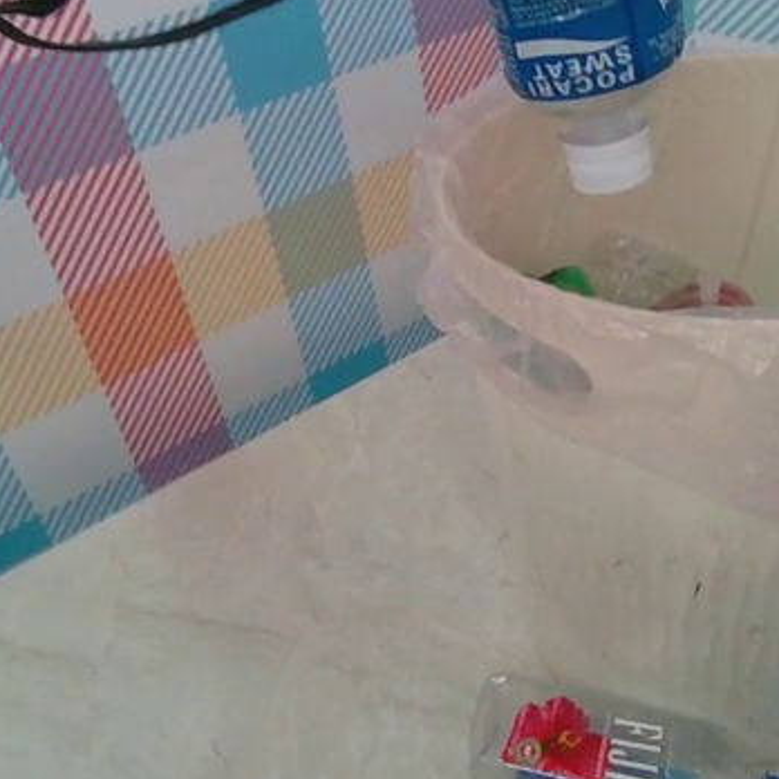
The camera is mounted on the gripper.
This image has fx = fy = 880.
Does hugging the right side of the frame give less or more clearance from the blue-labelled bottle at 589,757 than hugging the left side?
less

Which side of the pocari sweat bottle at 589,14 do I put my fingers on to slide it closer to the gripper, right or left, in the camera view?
right

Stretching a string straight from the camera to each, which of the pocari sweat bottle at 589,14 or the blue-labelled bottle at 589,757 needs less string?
the pocari sweat bottle

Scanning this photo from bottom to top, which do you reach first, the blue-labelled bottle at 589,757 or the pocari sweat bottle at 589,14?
the blue-labelled bottle

